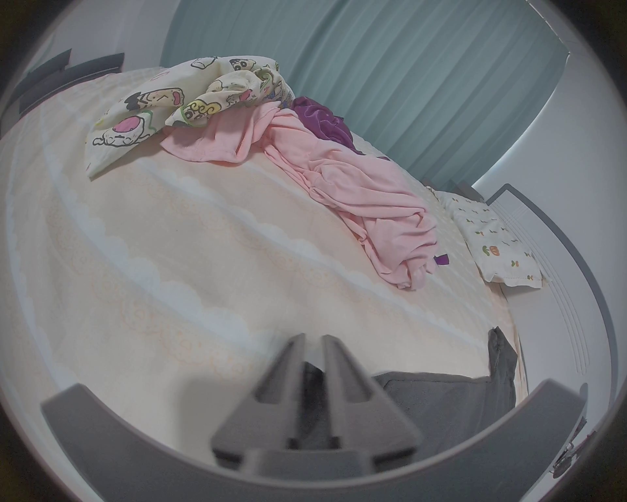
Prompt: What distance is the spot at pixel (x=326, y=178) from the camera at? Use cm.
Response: ~17.8 centimeters.

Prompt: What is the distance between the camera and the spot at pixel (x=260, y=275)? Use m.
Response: ~0.107 meters.

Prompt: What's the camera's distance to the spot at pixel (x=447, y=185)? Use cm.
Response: ~114.4 centimeters.

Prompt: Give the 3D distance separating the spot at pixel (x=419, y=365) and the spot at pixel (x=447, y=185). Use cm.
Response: ~160.3 centimeters.

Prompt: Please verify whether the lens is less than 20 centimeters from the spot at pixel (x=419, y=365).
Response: Yes.

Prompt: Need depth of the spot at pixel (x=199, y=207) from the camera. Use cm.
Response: ~11.3 centimeters.

